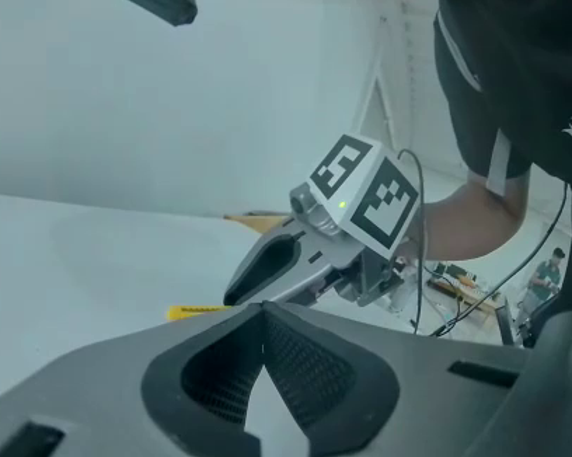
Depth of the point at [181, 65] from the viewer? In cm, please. 36.0 centimeters, roughly.
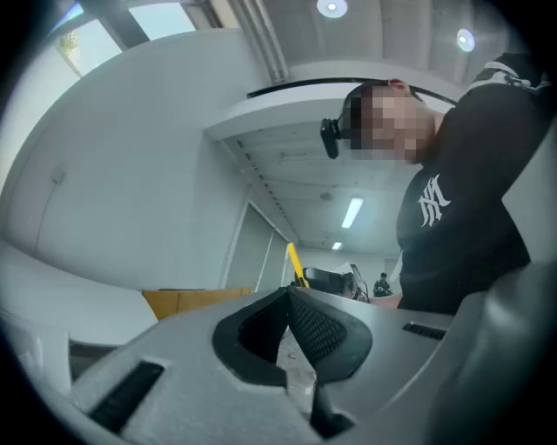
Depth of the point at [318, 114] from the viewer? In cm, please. 90.5 centimeters, roughly.
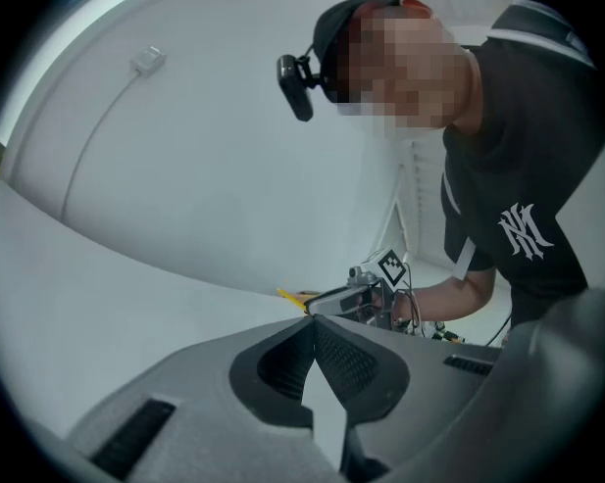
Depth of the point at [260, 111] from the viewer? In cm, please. 41.4 centimeters, roughly.
